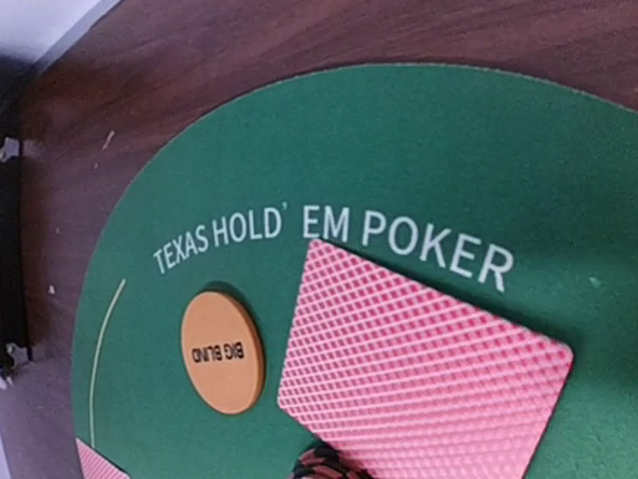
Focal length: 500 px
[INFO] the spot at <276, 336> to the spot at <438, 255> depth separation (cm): 4
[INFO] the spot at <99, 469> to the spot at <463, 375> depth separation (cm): 18
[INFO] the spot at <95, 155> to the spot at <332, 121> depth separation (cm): 12
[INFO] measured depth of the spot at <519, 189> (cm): 12
